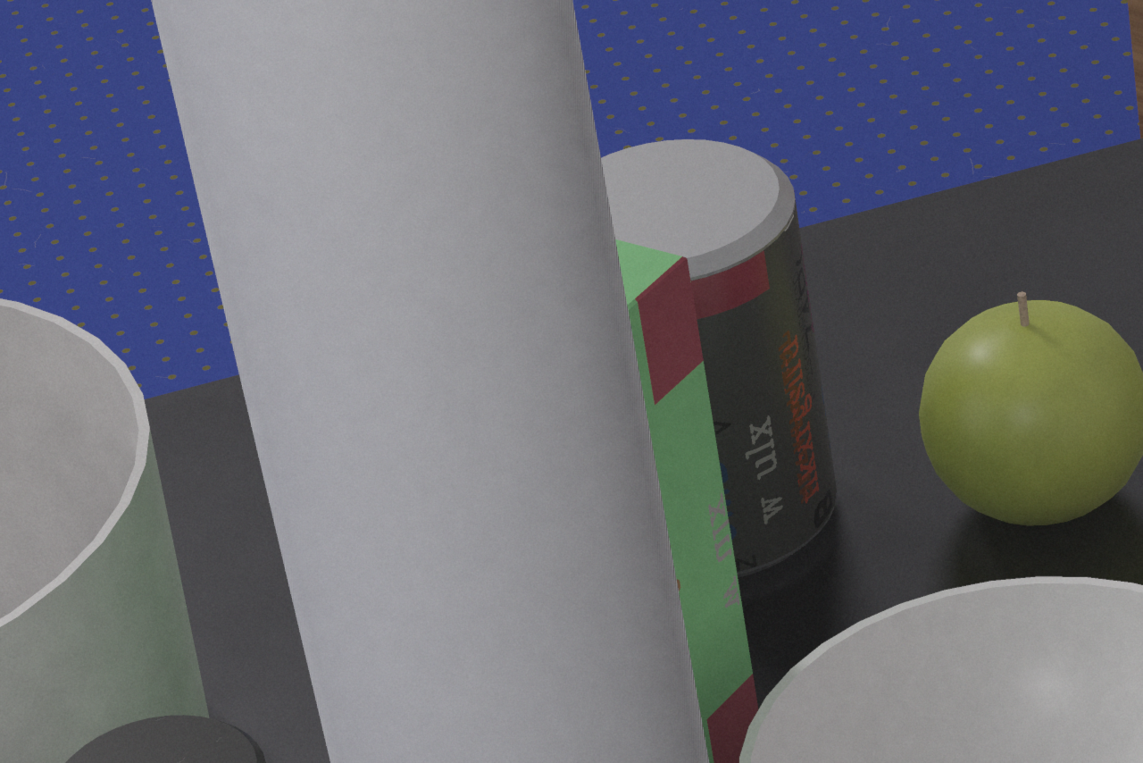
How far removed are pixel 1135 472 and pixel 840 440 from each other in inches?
3.62

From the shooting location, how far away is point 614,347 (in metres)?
0.895

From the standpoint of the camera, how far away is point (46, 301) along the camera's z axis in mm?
3330

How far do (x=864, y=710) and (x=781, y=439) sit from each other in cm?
11.3

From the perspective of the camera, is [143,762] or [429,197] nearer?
[429,197]

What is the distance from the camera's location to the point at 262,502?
142.2 centimetres

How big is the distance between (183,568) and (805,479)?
0.193 meters

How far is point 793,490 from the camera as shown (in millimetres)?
1343

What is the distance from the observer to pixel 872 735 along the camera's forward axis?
1246mm

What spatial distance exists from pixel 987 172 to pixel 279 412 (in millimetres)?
2428

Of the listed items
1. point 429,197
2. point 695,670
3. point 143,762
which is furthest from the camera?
point 695,670

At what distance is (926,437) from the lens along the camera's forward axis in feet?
4.399

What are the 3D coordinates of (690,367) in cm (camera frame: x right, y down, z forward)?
(3.1, -0.4, 120.2)

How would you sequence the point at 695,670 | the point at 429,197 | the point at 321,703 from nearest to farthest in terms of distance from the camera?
the point at 429,197 → the point at 321,703 → the point at 695,670

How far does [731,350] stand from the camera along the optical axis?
1.308 meters

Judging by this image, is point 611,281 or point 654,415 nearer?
point 611,281

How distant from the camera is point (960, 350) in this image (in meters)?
1.333

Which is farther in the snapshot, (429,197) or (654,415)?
(654,415)

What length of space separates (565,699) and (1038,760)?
361 millimetres

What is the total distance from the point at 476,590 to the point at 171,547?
15.05 inches

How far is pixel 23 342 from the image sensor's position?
4.329 ft

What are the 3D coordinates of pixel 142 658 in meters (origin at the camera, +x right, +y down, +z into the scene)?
(-0.114, 0.073, 1.239)

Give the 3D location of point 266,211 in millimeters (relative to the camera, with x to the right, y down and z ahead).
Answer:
(-56, -31, 857)
